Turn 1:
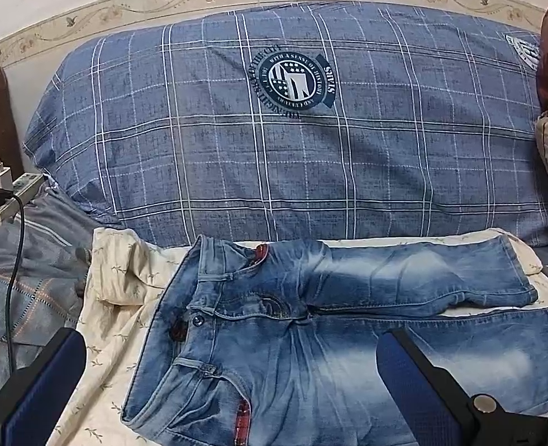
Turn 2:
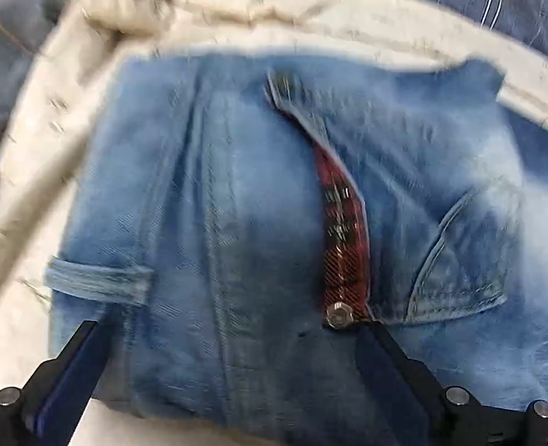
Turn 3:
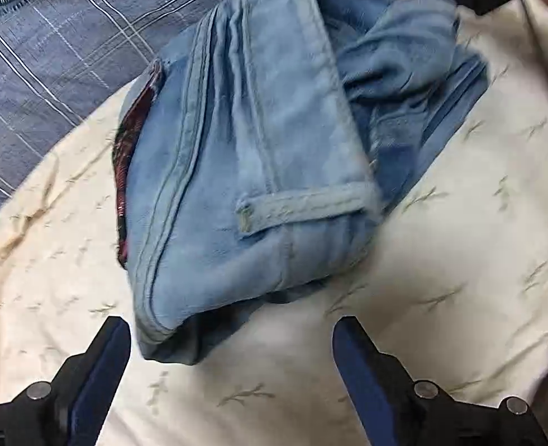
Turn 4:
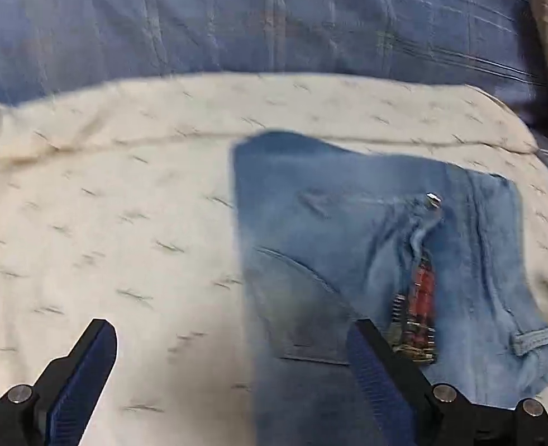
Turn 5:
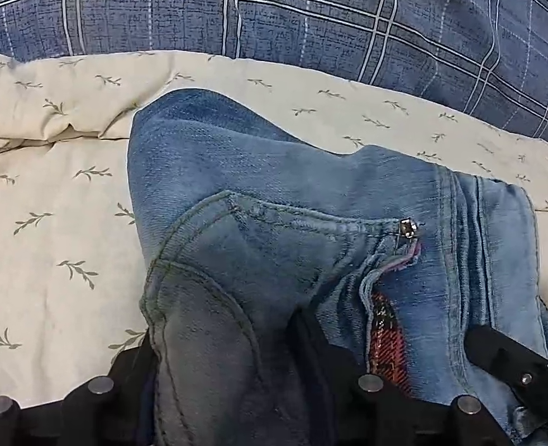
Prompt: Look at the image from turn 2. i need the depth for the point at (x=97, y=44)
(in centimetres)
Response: 21.7

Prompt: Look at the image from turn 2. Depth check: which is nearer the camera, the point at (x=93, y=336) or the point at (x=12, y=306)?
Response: point at (x=93, y=336)

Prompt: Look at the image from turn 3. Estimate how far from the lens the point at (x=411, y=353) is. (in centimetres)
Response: 14.2

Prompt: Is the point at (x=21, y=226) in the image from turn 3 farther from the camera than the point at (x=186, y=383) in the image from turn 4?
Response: Yes.

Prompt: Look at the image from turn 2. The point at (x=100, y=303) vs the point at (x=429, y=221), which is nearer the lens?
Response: point at (x=100, y=303)

